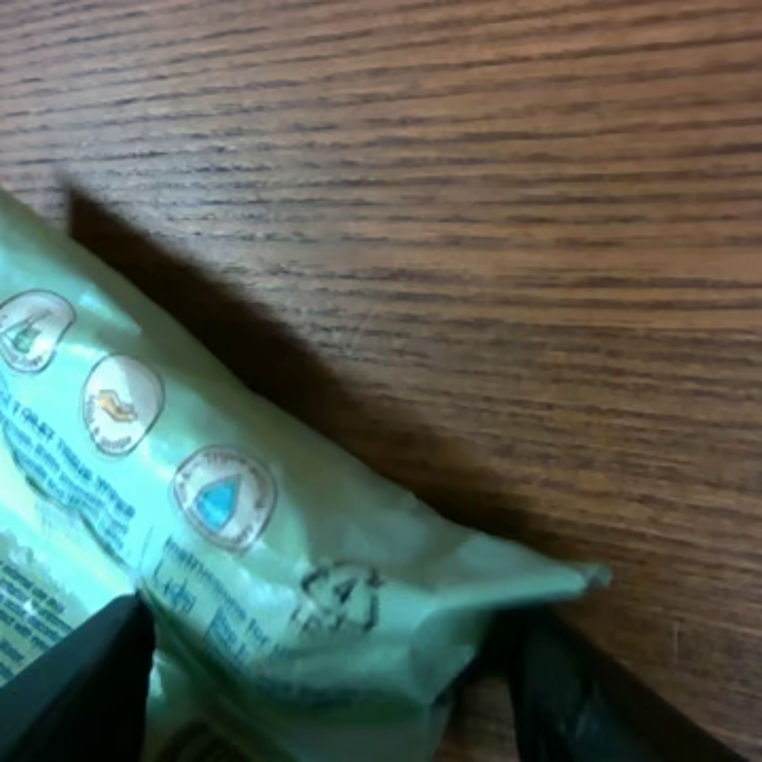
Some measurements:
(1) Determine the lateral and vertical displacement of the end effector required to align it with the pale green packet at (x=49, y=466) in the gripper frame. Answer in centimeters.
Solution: Left by 3.9 cm, up by 2.1 cm
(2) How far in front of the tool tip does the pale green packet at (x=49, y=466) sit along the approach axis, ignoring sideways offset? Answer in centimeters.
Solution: 0.9 cm
